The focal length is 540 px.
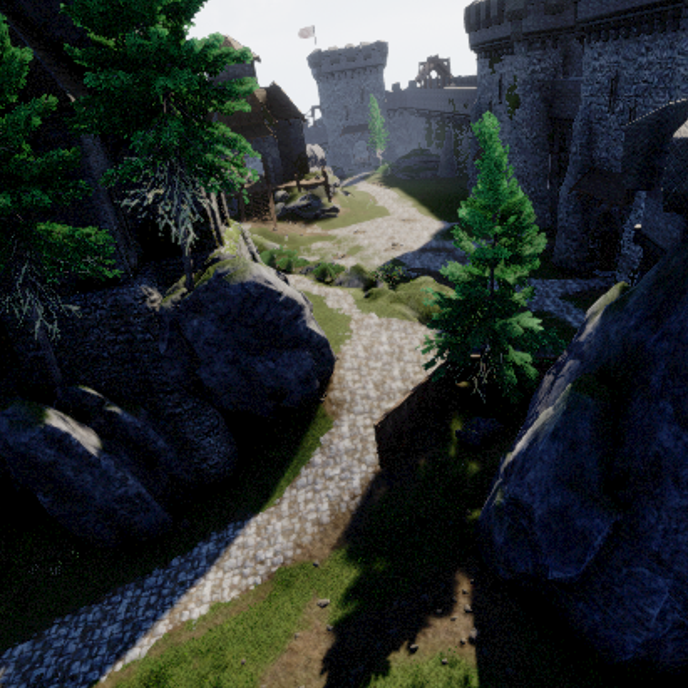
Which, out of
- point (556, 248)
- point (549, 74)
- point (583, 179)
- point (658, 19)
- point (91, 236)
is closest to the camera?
point (91, 236)

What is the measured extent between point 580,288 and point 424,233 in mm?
18904

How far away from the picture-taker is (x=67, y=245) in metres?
15.9

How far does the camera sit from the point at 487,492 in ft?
62.8

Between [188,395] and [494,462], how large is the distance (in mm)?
12400

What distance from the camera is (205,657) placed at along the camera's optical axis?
14783 mm

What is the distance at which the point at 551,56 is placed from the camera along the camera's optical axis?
44069mm

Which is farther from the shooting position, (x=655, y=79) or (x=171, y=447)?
(x=655, y=79)

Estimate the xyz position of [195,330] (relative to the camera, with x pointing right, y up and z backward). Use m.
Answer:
(-5.11, 0.34, -18.83)

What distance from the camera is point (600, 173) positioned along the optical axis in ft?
111

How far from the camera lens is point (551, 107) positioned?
148 feet

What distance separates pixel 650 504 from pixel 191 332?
14.8m

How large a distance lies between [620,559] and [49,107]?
19.9 m

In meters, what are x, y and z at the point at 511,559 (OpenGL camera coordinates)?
(4.95, -6.41, -14.99)

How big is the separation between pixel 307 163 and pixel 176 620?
55.4 m

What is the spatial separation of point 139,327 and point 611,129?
28806 millimetres

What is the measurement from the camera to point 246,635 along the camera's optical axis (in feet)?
50.0

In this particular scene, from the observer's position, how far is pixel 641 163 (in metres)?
16.3

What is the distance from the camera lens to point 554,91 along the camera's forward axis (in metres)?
44.4

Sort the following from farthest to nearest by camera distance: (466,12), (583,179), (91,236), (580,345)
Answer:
(466,12) > (583,179) > (91,236) > (580,345)

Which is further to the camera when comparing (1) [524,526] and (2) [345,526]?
(2) [345,526]

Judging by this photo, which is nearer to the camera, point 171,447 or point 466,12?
point 171,447

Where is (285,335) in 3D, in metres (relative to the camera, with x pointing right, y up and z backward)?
(-2.22, 0.19, -20.84)
